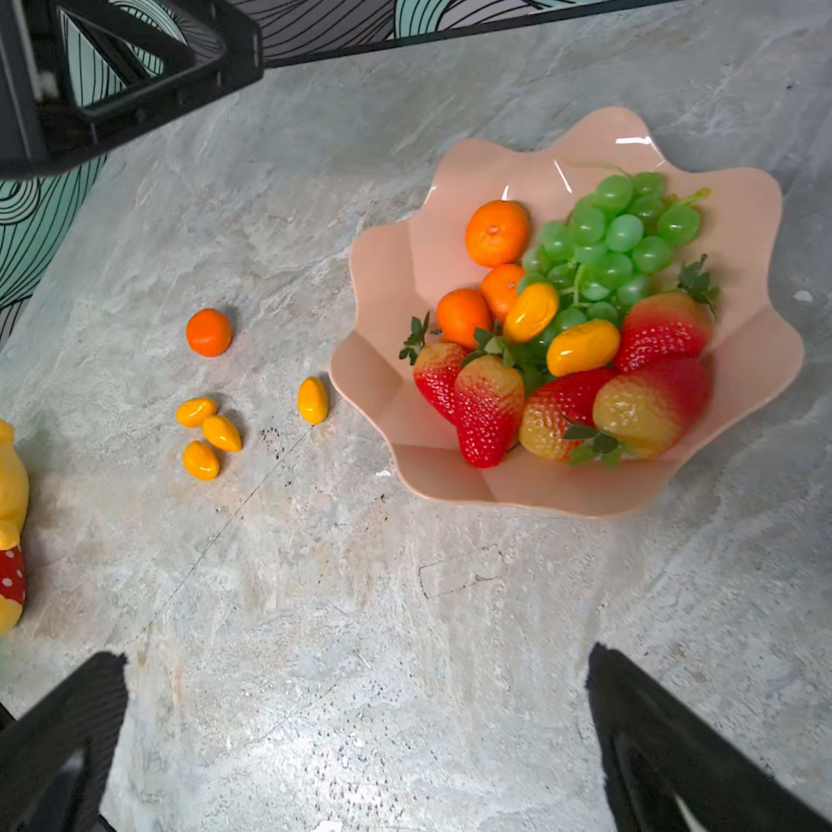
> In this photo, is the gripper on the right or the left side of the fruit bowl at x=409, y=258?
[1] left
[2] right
1
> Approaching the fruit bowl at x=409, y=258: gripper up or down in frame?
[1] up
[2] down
1
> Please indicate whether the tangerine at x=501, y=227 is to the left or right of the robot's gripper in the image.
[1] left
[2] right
2
